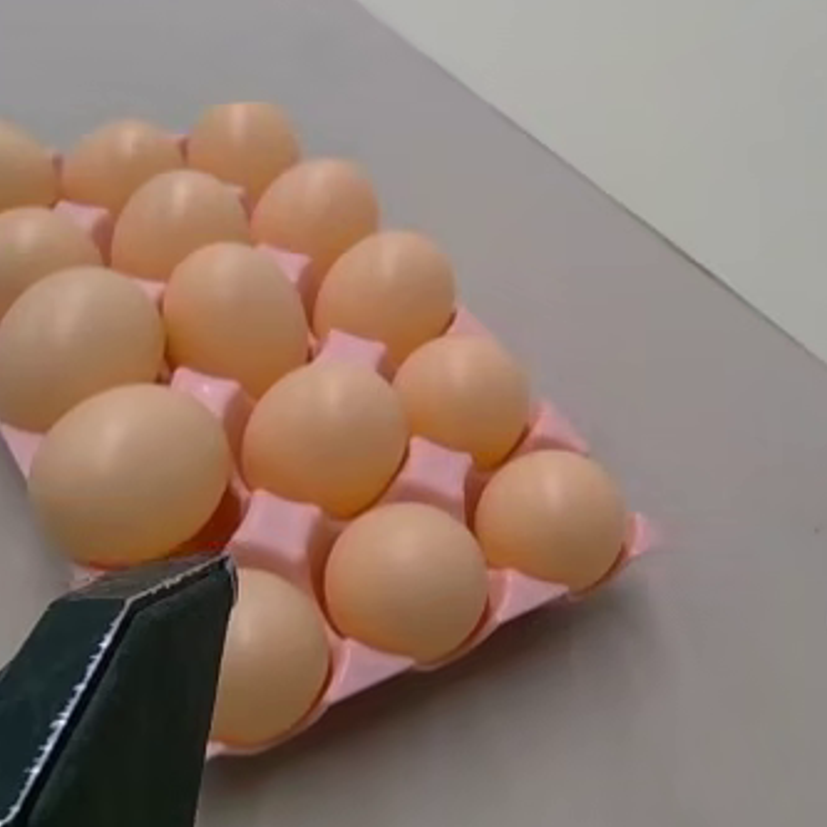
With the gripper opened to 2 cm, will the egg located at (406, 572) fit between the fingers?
No
